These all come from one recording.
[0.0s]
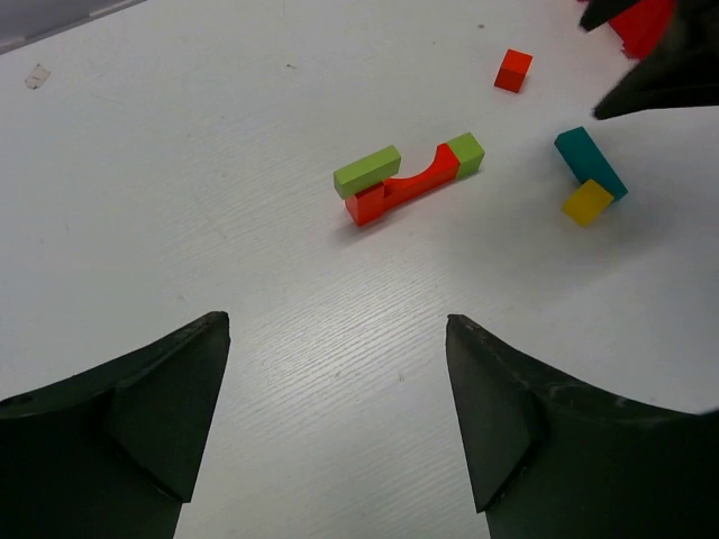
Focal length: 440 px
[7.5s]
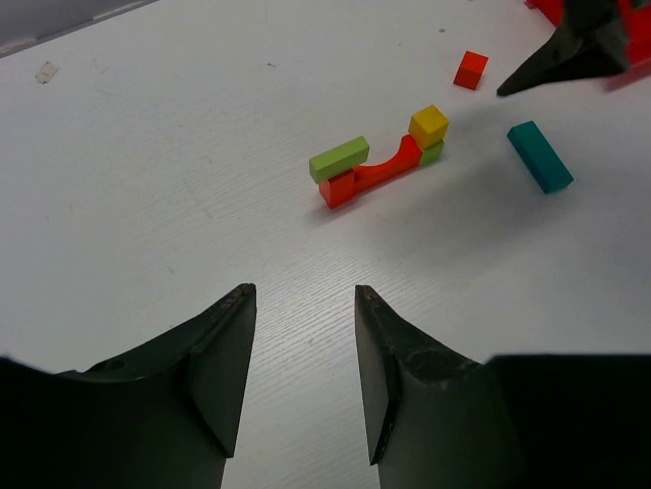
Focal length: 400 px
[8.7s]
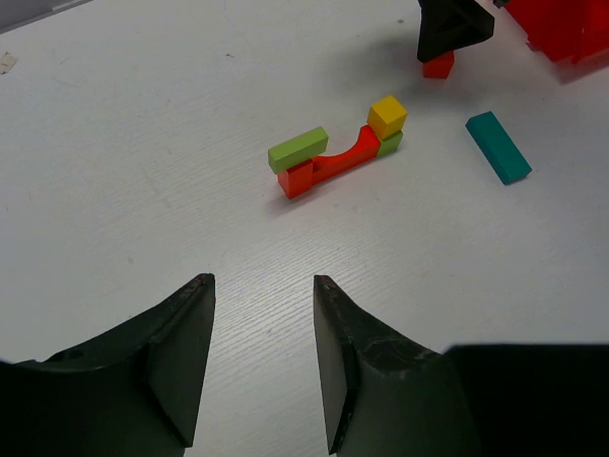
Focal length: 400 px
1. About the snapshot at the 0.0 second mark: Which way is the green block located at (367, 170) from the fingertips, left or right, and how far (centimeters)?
1.6 cm to the right
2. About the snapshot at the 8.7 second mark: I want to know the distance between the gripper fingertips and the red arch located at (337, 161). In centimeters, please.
25.1 cm
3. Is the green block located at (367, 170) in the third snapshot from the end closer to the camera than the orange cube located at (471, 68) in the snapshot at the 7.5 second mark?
Yes
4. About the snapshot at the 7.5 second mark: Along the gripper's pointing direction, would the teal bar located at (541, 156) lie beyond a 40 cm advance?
No
